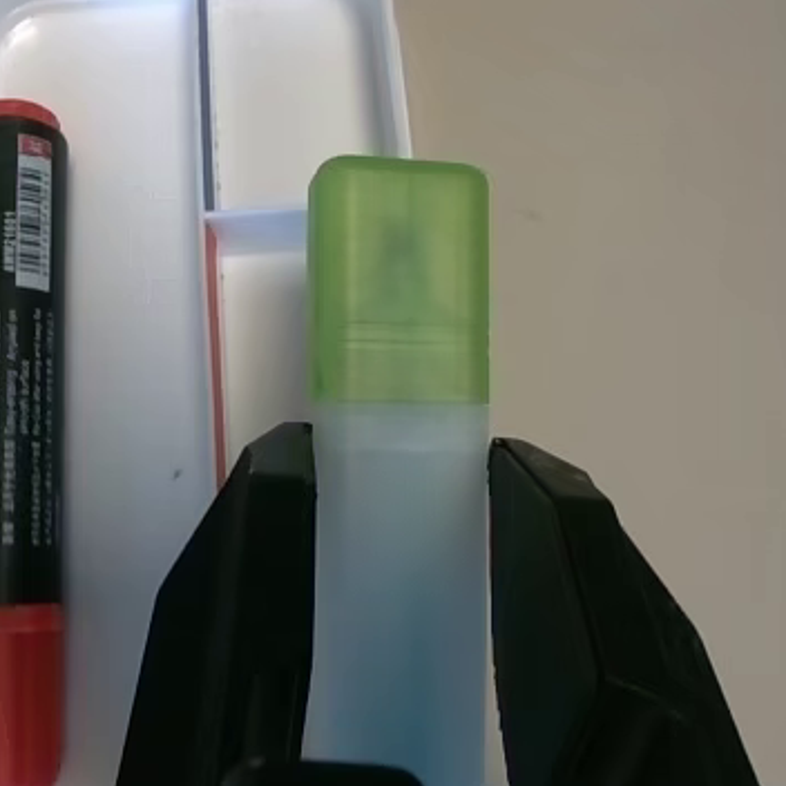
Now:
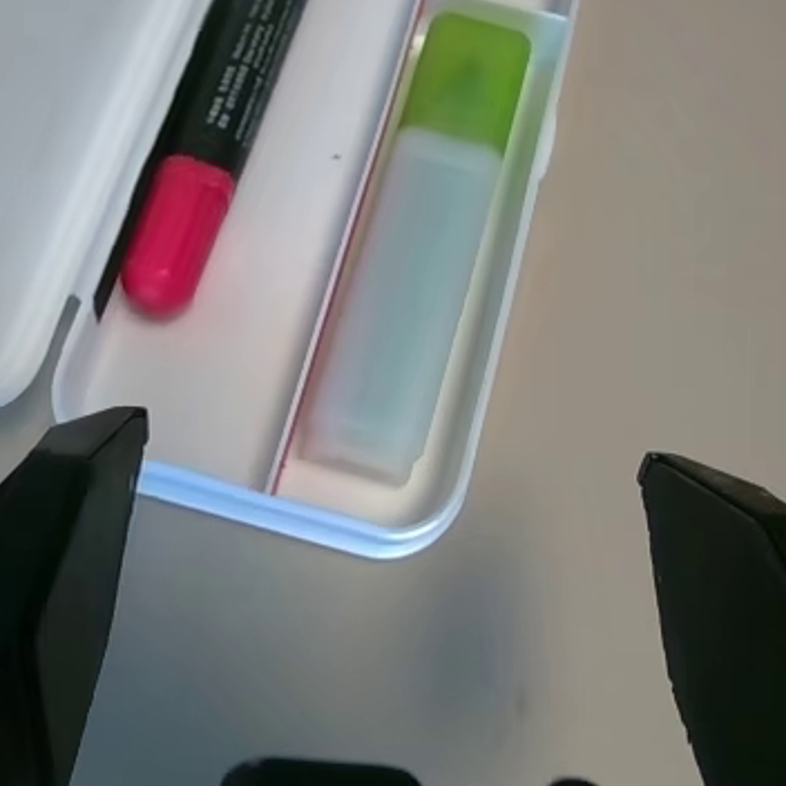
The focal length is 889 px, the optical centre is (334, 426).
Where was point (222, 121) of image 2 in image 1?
[6, 535]
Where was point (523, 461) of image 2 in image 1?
out of view
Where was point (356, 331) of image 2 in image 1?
hidden
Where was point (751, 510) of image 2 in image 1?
on the gripper
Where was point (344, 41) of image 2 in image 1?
[132, 317]
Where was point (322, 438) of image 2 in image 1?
out of view
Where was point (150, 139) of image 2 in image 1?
out of view
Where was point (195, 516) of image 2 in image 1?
out of view
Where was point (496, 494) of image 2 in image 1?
out of view
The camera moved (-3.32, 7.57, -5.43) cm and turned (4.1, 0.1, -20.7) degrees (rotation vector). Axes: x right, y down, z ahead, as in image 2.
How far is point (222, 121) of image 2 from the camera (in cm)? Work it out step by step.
Same point in image 1: (6, 535)
Lens distortion: small
Without the rotation = (6, 535) rotated by (-4.1, -0.1, 20.7) degrees = (-27, 474)
Disparity in y = 474 − 121 = 353 px
Pixels from centre = 474 − 426 = 48 px
Depth = (focal length × move down − pixels from centre × move ahead) ÷ disparity = (889 × 7.57 − 48 × (-5.43)) ÷ 353 = (6729.73 − (-260.64)) ÷ 353 = 6990.37 ÷ 353 = 19.8 cm
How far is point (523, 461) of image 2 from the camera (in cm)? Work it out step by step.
Same point in image 1: out of view, so can't triangulate
Depth by eye ≈ 18.9 cm
